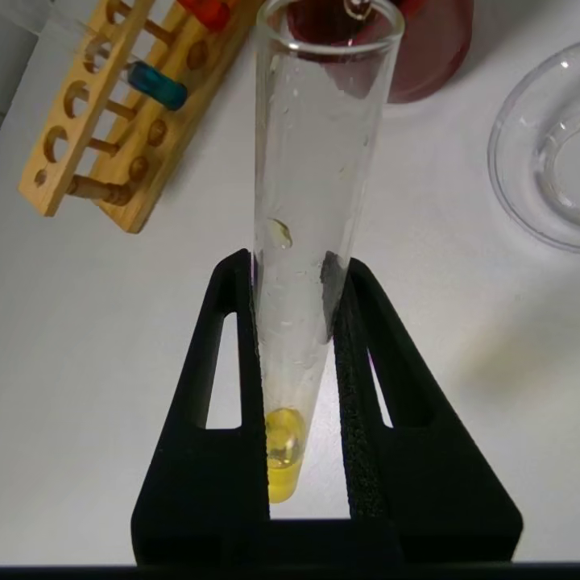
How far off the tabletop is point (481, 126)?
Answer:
Approx. 0.0 centimeters.
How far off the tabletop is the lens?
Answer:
Approx. 28.9 centimeters.
